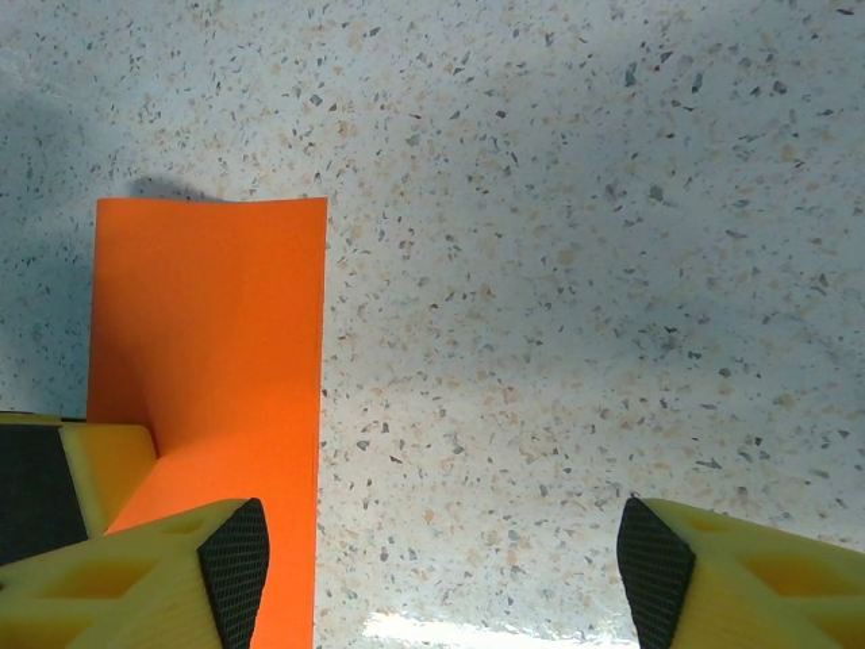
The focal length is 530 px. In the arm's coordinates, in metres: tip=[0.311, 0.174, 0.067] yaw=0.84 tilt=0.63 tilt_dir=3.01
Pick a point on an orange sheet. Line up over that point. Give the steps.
Orange sheet: pixel (208, 290)
Spot straight below the gripper: (522, 464)
Offset right in the image ≈ -0.112 m
Offset up in the image ≈ 0.054 m
Image right, in the arm's axes = (cos(yaw), sin(yaw)) = (cos(0.84), sin(0.84)) = (0.667, 0.745)
Image up, in the arm's axes = (-sin(yaw), cos(yaw)) = (-0.745, 0.667)
Move = offset right × image right + offset up × image up = -0.112 × (0.667, 0.745) + 0.054 × (-0.745, 0.667) = (-0.115, -0.047) m
Goal = tip + move = (0.311, 0.174) + (-0.115, -0.047) = (0.196, 0.127) m
Distance to move = √((-0.115)² + (-0.047)²) = 0.124 m
Already lined up (within 0.02 m)? 0.124 ≥ 0.02, so no
